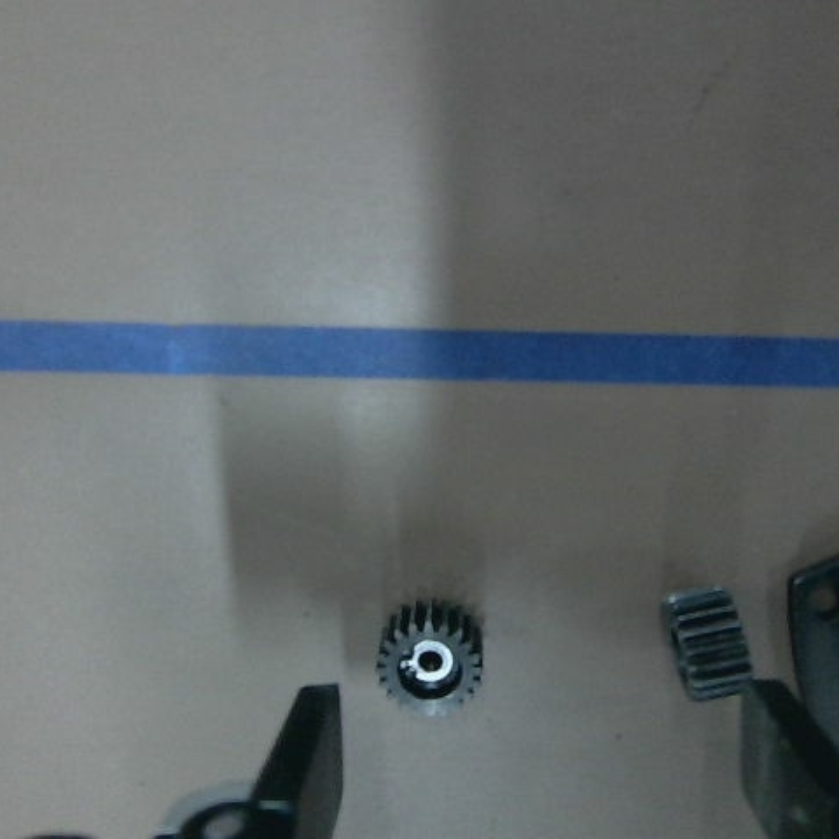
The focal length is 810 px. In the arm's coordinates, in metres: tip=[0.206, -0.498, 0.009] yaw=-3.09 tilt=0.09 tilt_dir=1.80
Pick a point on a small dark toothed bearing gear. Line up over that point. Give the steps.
Small dark toothed bearing gear: pixel (429, 656)
Where the gripper would land: (531, 673)
Offset right in the image ≈ -0.022 m
Offset up in the image ≈ 0.008 m
Image right, in the arm's axes = (cos(yaw), sin(yaw)) = (cos(-3.09), sin(-3.09)) = (-0.999, -0.052)
Image up, in the arm's axes = (-sin(yaw), cos(yaw)) = (0.052, -0.999)
Move = offset right × image right + offset up × image up = -0.022 × (-0.999, -0.052) + 0.008 × (0.052, -0.999) = (0.022, -0.007) m
Goal = tip + move = (0.206, -0.498) + (0.022, -0.007) = (0.228, -0.505) m
Length of the move = √(0.022² + (-0.007)²) = 0.023 m
Already lined up (within 0.02 m)? 0.023 ≥ 0.02, so no
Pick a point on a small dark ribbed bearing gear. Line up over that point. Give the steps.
Small dark ribbed bearing gear: pixel (701, 616)
Where the gripper would land: (531, 673)
Offset right in the image ≈ 0.036 m
Offset up in the image ≈ 0.014 m
Image right, in the arm's axes = (cos(yaw), sin(yaw)) = (cos(-3.09), sin(-3.09)) = (-0.999, -0.052)
Image up, in the arm's axes = (-sin(yaw), cos(yaw)) = (0.052, -0.999)
Move = offset right × image right + offset up × image up = 0.036 × (-0.999, -0.052) + 0.014 × (0.052, -0.999) = (-0.035, -0.016) m
Goal = tip + move = (0.206, -0.498) + (-0.035, -0.016) = (0.171, -0.514) m
Length of the move = √((-0.035)² + (-0.016)²) = 0.038 m
Already lined up (within 0.02 m)? 0.038 ≥ 0.02, so no
